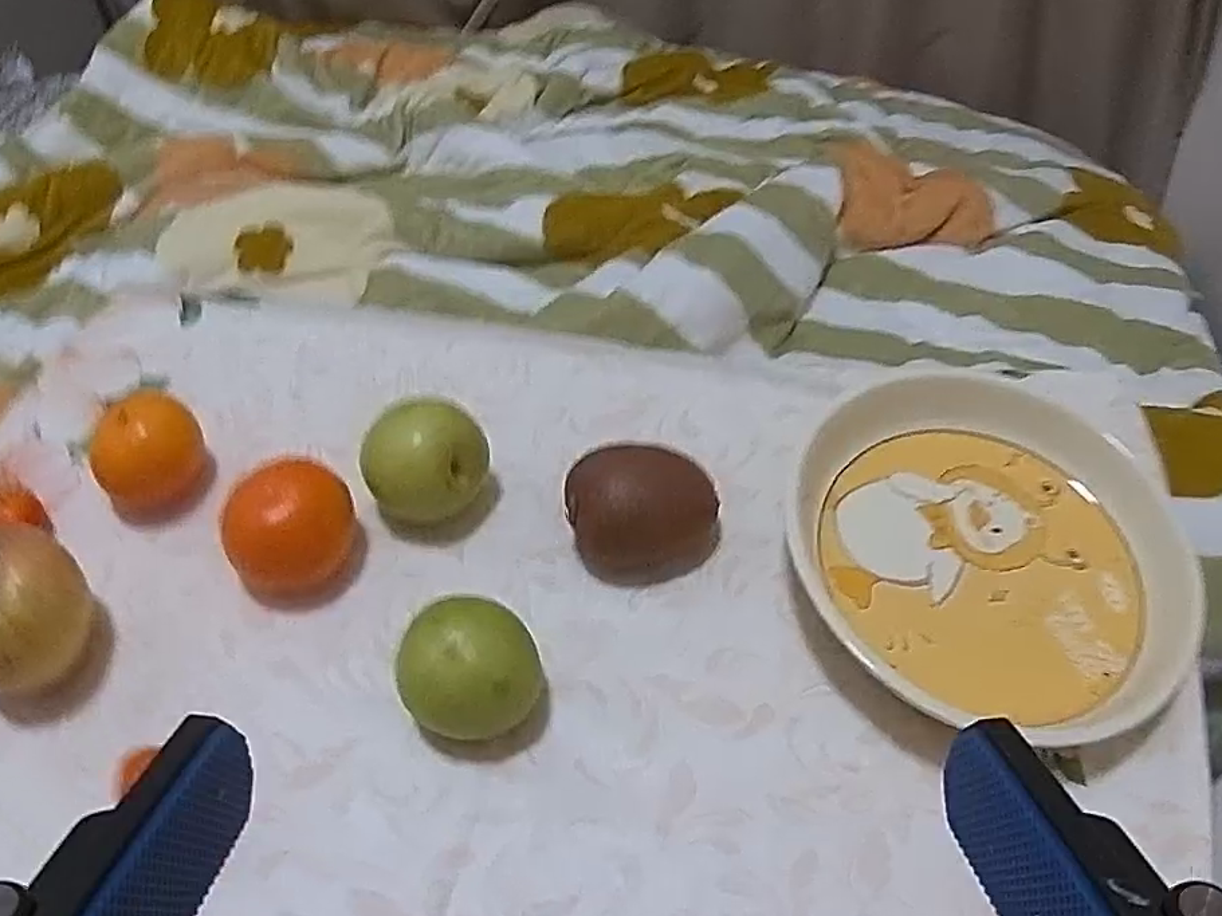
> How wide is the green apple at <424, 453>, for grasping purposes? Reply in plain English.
5.3 cm, roughly.
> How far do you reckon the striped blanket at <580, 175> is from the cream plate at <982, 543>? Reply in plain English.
Estimated: 73.3 cm.
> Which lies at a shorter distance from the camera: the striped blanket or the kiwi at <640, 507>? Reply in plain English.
The kiwi.
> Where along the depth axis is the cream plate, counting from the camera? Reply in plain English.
It's about 34.6 cm away.
